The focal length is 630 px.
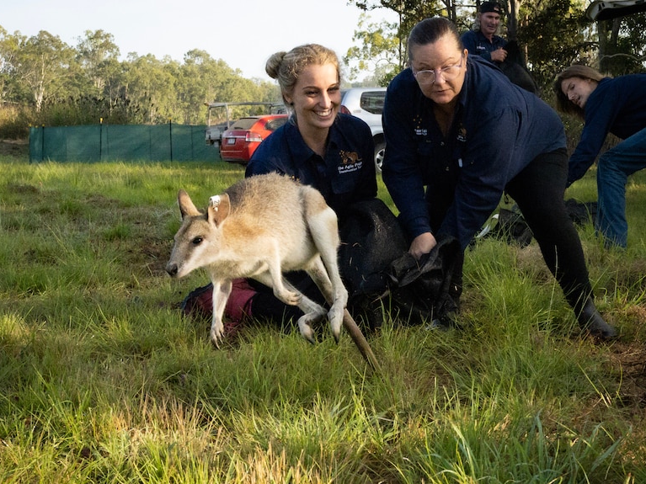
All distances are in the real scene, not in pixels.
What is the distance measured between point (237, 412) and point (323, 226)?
2.98 ft

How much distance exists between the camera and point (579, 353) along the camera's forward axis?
11.2 feet

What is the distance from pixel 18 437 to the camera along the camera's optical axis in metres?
2.47

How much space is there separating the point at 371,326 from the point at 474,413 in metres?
1.18

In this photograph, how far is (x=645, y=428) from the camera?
2.67m

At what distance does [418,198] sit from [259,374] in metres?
1.41

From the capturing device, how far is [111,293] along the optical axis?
4.88 meters

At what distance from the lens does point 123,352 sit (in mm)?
3670

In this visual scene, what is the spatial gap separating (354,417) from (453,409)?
469mm

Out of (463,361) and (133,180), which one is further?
(133,180)

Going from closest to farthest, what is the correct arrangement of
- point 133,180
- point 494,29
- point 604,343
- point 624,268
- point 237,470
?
1. point 237,470
2. point 604,343
3. point 624,268
4. point 494,29
5. point 133,180

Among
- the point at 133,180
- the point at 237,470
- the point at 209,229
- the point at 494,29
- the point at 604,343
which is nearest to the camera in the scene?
the point at 237,470

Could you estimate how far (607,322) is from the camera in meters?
3.92

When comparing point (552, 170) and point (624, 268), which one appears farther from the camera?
point (624, 268)

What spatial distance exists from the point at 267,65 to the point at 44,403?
215cm

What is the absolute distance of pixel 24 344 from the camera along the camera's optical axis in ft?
11.7

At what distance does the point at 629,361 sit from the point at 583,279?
537mm

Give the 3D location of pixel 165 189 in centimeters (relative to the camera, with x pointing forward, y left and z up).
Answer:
(993, 248, 82)

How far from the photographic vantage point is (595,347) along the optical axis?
364 centimetres

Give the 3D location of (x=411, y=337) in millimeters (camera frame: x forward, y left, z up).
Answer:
(3512, -488, -531)

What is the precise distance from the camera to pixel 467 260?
5057mm

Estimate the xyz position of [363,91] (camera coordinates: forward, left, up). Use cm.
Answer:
(1402, -89, 333)

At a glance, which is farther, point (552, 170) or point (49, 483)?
point (552, 170)
